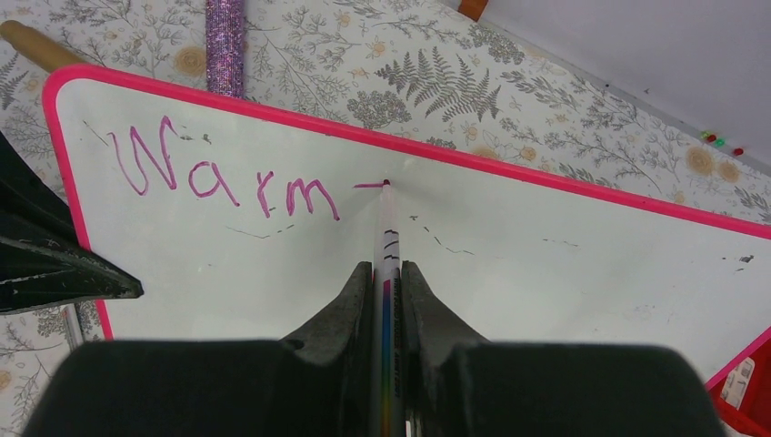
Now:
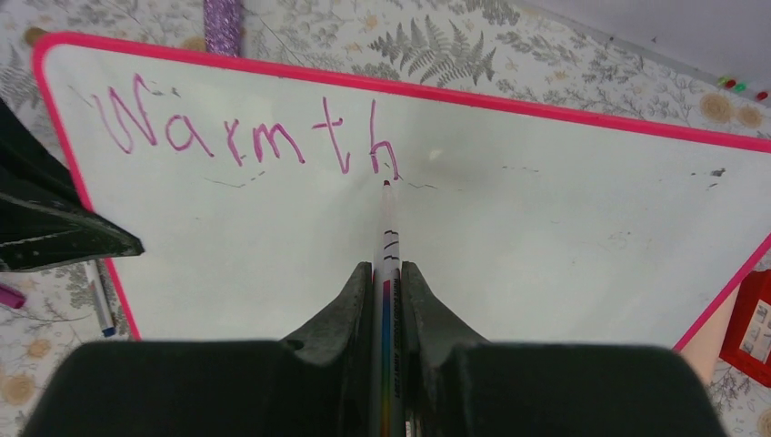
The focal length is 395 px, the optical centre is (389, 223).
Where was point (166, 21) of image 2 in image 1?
[162, 26]
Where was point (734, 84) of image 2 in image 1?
[714, 138]
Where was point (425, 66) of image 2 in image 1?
[431, 98]
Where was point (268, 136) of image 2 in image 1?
[304, 190]
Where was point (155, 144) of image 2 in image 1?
[174, 188]
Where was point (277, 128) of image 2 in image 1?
[315, 184]
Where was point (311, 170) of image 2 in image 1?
[345, 228]
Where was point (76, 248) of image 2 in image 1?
[66, 289]
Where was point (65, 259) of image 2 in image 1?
[51, 300]
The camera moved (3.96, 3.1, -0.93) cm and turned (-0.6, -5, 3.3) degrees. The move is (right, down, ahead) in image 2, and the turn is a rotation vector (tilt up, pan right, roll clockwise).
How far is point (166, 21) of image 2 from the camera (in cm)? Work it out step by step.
Match in image 1: (162, 26)
Lens distortion: small
Without the rotation = (162, 26) rotated by (0.6, 5, -3.3) degrees = (194, 42)
Disparity in x = 194 - 166 = 28 px
Pixels from centre = 194 - 389 = -195 px
Depth = (focal length * move right - pixels from centre * move ahead) / disparity = (395 * 3.96 - (-195) * (-0.93)) / 28 = (1564.2 - 181.35) / 28 = 1382.85 / 28 = 49.4 cm
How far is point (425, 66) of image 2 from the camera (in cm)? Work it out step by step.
Match in image 1: (431, 98)
Lens distortion: small
Without the rotation = (431, 98) rotated by (0.6, 5, -3.3) degrees = (459, 89)
Disparity in x = 459 - 425 = 34 px
Pixels from centre = 459 - 389 = 70 px
Depth = (focal length * move right - pixels from centre * move ahead) / disparity = (395 * 3.96 - 70 * (-0.93)) / 34 = (1564.2 - (-65.1)) / 34 = 1629.3 / 34 = 47.9 cm
